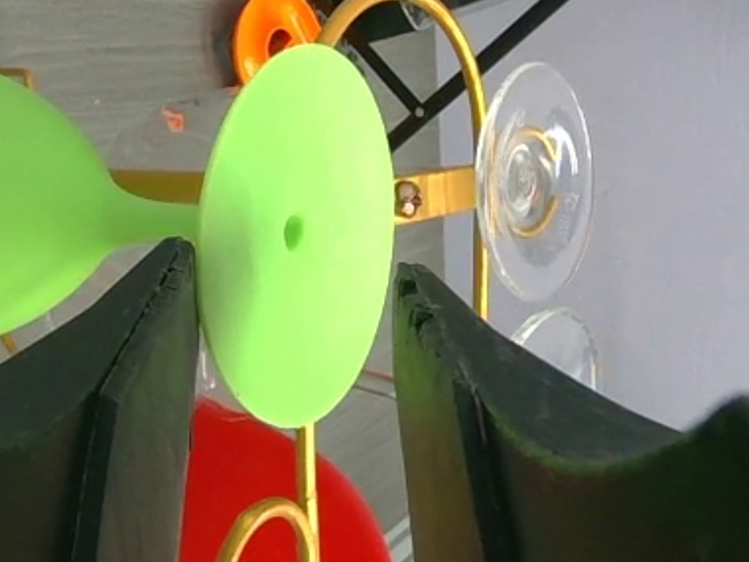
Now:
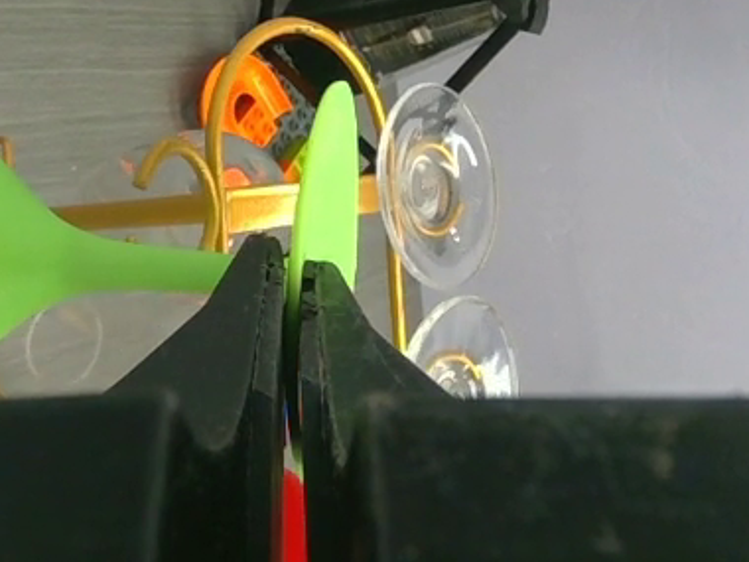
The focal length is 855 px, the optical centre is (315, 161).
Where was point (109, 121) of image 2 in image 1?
[136, 52]
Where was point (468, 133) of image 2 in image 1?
[570, 123]
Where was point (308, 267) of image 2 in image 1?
on the gripper
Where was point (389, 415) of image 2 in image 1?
on the gripper
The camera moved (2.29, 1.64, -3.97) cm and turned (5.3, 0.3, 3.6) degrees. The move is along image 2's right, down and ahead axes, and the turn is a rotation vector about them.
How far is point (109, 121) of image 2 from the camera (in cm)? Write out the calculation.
Match in image 1: (136, 52)
Lens distortion: small
Without the rotation = (136, 52) rotated by (-5.3, -0.3, -3.6) degrees = (129, 143)
Disparity in y = 143 − 121 = 22 px
Pixels from centre = 143 − 161 = -18 px
Depth = (focal length × move down − pixels from centre × move ahead) ÷ disparity = (855 × 1.64 − (-18) × (-3.97)) ÷ 22 = (1402.2 − 71.46) ÷ 22 = 1330.74 ÷ 22 = 60.5 cm
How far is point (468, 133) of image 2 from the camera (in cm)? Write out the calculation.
Match in image 1: (570, 123)
Lens distortion: small
Without the rotation = (570, 123) rotated by (-5.3, -0.3, -3.6) degrees = (565, 186)
Disparity in x = 565 − 468 = 97 px
Pixels from centre = 565 − 315 = 250 px
Depth = (focal length × move right − pixels from centre × move ahead) ÷ disparity = (855 × 2.29 − 250 × (-3.97)) ÷ 97 = (1957.95 − (-992.5)) ÷ 97 = 2950.45 ÷ 97 = 30.4 cm
